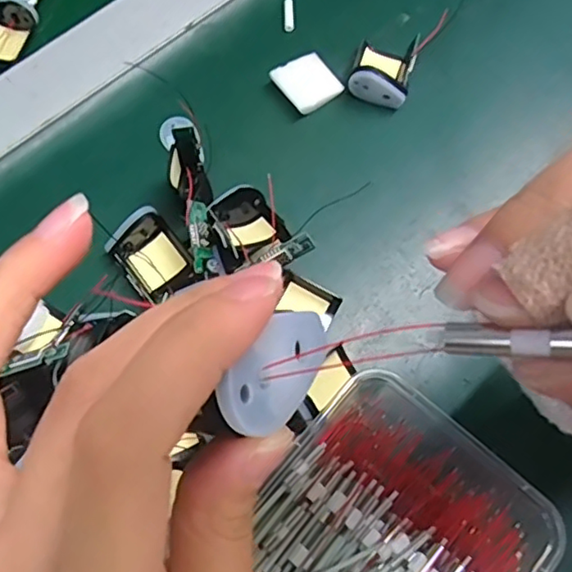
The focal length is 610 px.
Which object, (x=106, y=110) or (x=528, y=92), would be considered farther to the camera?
(x=528, y=92)

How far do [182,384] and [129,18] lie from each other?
35.9 cm

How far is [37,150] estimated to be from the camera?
0.361 metres

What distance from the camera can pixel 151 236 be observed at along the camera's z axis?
342mm

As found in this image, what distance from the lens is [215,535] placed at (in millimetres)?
122

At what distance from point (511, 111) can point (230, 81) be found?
0.597 ft

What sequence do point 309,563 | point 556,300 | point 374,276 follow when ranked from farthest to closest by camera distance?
1. point 374,276
2. point 309,563
3. point 556,300

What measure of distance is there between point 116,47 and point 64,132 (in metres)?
0.069

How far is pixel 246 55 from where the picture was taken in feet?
1.305

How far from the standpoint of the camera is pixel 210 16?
1.312 feet

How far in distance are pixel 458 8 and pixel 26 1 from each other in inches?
11.27

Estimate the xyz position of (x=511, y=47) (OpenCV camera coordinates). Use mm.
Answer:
(151, -161, 422)

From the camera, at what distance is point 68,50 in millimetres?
378

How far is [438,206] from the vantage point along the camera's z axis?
1.231 feet

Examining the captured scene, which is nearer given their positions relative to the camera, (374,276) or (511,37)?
(374,276)

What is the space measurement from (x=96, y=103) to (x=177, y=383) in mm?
317

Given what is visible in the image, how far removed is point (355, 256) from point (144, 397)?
0.902 feet

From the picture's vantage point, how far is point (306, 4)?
0.407 meters

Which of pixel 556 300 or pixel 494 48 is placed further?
pixel 494 48

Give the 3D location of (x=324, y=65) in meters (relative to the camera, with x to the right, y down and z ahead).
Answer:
(0.024, -0.140, 0.388)

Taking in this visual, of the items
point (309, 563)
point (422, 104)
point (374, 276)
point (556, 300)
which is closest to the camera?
point (556, 300)

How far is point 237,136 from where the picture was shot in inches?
15.07

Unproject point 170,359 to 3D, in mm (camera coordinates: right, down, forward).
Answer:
(-19, 12, 100)
